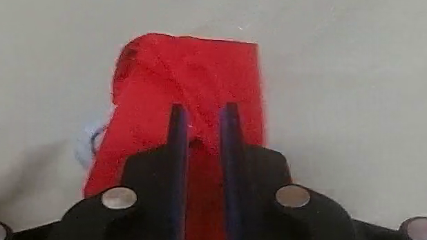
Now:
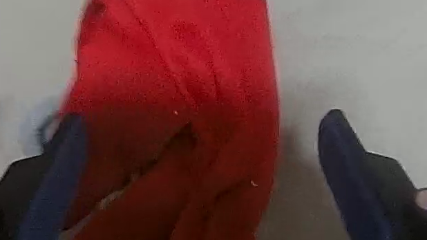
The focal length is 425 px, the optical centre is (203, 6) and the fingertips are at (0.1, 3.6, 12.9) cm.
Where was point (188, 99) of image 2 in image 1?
[202, 119]
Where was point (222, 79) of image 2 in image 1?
[227, 104]
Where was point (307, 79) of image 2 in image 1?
[295, 107]
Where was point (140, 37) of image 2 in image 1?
[167, 74]
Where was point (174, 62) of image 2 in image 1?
[192, 92]
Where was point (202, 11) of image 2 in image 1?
[208, 54]
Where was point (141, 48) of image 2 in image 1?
[168, 82]
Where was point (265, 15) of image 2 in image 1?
[256, 57]
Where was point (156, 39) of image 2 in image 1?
[175, 74]
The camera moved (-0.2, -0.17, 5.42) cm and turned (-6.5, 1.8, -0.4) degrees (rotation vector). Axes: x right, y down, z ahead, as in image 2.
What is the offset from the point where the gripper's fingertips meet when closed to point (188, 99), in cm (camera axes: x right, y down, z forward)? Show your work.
In image 1: (202, 119)
Lens distortion: small
Without the rotation = (202, 119) rotated by (6.5, -1.8, 0.4) degrees = (188, 69)
Shift in y = 69 - 99 = -30 px
Pixels from centre = 69 - 6 = 63 px
Depth = (focal length * move down - pixels from centre * move ahead) / shift = (425 * (-0.17) - 63 * 5.42) / (-30) = (-72.25 - 341.46) / (-30) = -413.71 / (-30) = 13.8 cm
Right of the camera = (x - centre x) * depth / focal length = (188 - 203) * 13.8 / 425 = -0.5 cm
Down from the camera = (y - centre y) * depth / focal length = (99 - 6) * 13.8 / 425 = 3.0 cm
Offset = (right, down, depth) - fingertips = (-0.5, 3.0, 13.8) - (0.1, 3.6, 12.9) = (-0.6, -0.6, 0.9) cm
Would closing now pinch that exact spot? maybe
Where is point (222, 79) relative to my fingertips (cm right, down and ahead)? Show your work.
In image 1: (227, 104)
Lens distortion: too large to triangulate
Depth by eye: about 14.1 cm
Right of the camera = (x - centre x) * depth / focal length = (222 - 203) * 14.1 / 425 = 0.6 cm
Down from the camera = (y - centre y) * depth / focal length = (79 - 6) * 14.1 / 425 = 2.4 cm
Offset = (right, down, depth) - fingertips = (0.6, 2.4, 14.1) - (0.1, 3.6, 12.9) = (0.5, -1.2, 1.2) cm
Would closing now pinch that exact spot? maybe
